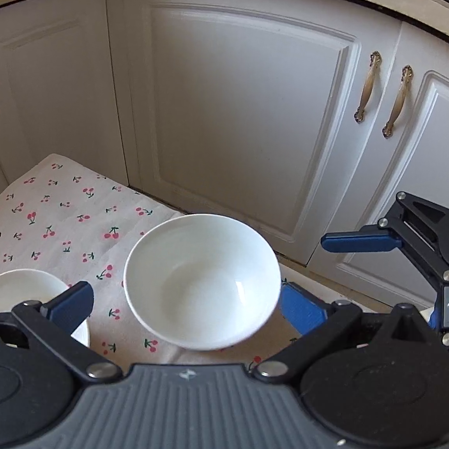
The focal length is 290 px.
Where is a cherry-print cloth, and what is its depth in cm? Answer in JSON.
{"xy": [64, 220], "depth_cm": 29.6}
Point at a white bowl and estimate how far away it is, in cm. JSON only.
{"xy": [202, 280], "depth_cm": 24.9}
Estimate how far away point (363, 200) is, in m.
0.538
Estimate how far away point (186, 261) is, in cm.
24.5
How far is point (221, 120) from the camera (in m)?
0.636
